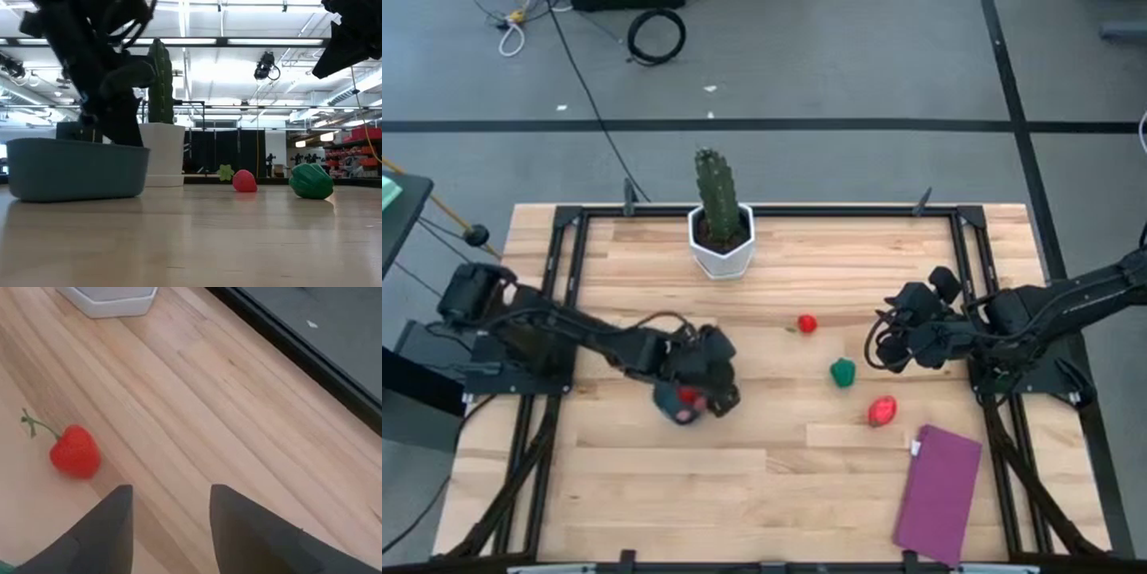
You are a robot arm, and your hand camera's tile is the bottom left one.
### How far back from the lens is the green stem at (42, 425) in m?
0.327

### From where this photo was taken, how far away is the surface at (51, 487) in m?
0.299

### What's the camera's distance to the surface at (280, 403) in m?
0.409

